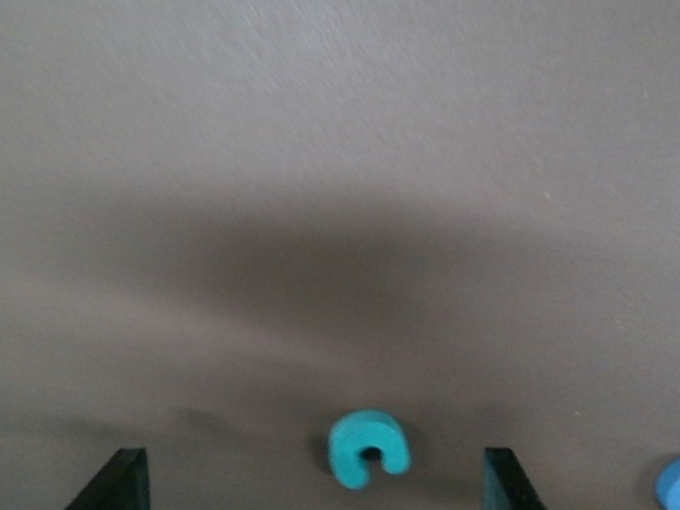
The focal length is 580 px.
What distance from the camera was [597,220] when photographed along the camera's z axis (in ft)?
0.59

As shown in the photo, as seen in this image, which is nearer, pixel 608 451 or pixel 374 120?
pixel 374 120

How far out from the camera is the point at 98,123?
170 millimetres

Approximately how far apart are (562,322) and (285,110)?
0.11 metres

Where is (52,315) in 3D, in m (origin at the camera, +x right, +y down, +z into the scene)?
(-0.090, 0.019, 0.181)

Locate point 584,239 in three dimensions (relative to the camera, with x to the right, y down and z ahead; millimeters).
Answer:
(78, -5, 182)

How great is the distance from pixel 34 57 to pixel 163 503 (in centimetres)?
14.7

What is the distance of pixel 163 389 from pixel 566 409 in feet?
0.44

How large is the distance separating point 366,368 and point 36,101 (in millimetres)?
129

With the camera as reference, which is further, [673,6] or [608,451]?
[608,451]

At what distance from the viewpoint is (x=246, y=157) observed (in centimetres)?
17.3

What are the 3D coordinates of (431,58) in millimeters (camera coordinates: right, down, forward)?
(27, -59, 169)

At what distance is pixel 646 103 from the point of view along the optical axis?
0.569 feet

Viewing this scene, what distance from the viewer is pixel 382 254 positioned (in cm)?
18.1

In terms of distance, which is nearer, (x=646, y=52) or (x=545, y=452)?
(x=646, y=52)

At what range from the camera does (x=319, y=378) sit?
0.619ft

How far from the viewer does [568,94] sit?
17.2 centimetres

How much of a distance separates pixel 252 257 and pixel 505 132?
87 mm

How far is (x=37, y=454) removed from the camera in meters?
0.19

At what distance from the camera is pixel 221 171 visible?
174 mm
